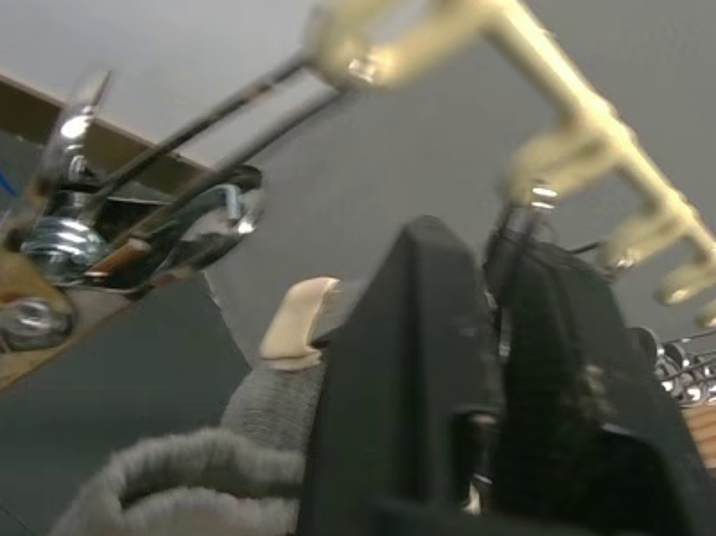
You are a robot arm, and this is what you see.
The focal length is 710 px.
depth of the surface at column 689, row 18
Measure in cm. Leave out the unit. 80.3
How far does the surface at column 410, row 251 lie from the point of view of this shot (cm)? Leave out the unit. 8.7
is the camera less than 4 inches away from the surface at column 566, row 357 Yes
